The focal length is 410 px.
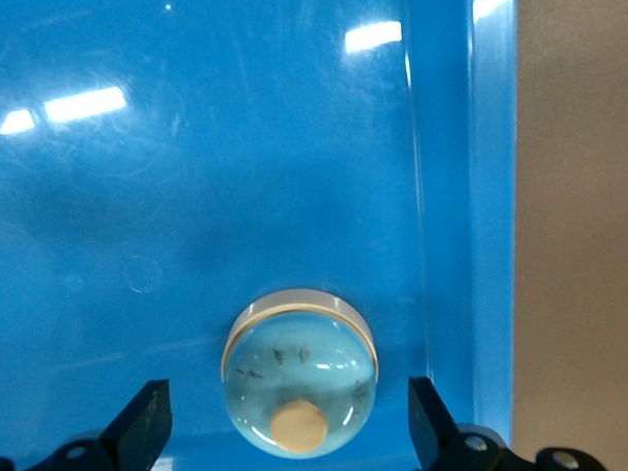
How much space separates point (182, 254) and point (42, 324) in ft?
0.23

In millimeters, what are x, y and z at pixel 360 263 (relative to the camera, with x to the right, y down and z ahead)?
(19, 11, 161)

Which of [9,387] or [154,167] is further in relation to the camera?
[9,387]

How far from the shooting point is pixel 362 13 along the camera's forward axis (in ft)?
0.44

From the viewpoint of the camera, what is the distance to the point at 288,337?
14.2 cm

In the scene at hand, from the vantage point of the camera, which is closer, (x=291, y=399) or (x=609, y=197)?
(x=291, y=399)

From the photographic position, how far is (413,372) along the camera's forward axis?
0.18m

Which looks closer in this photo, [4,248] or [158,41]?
[158,41]

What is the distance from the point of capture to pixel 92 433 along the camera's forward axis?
183 mm

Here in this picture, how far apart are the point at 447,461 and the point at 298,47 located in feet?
0.43

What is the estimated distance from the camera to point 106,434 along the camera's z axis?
114 millimetres

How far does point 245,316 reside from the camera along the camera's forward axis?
0.529 ft

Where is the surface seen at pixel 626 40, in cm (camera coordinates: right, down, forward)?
(11.1, -6.9, 14.3)

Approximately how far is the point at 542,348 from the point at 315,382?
10.8 cm

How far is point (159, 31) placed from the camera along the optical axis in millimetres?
137

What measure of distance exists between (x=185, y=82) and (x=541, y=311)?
0.555 ft

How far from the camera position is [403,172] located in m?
0.15

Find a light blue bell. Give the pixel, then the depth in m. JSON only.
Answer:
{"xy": [300, 374], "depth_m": 0.138}
